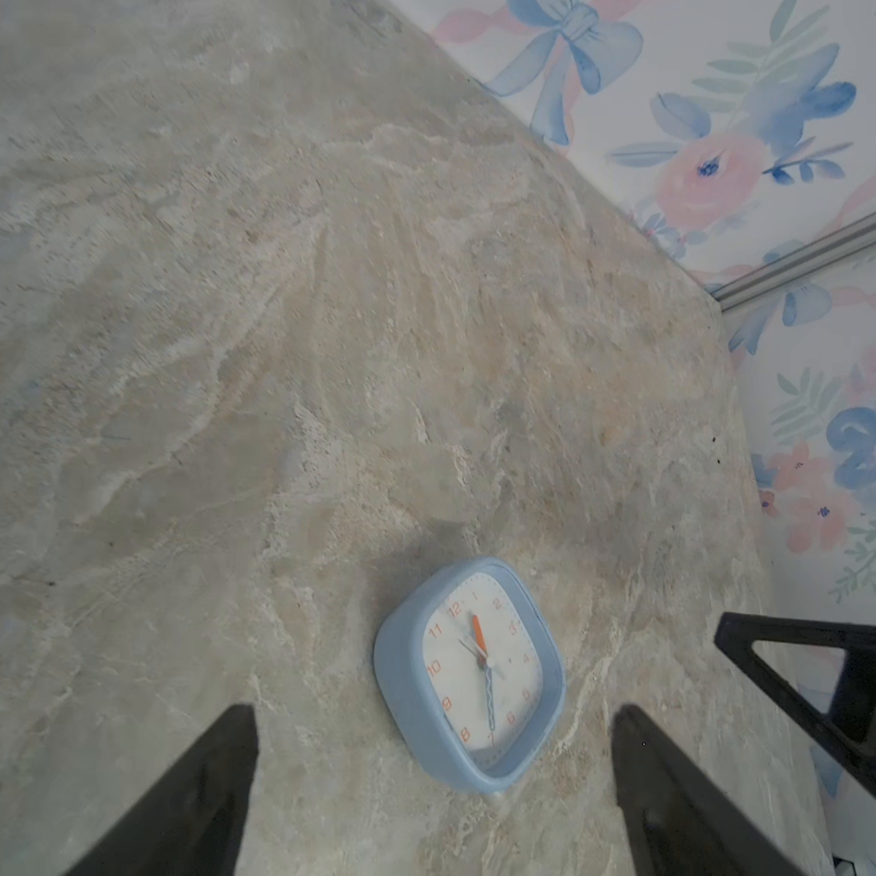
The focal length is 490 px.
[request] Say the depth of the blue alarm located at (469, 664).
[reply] About 0.248 m from the camera.
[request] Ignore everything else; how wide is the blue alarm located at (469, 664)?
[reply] Best guess: 0.096 m.
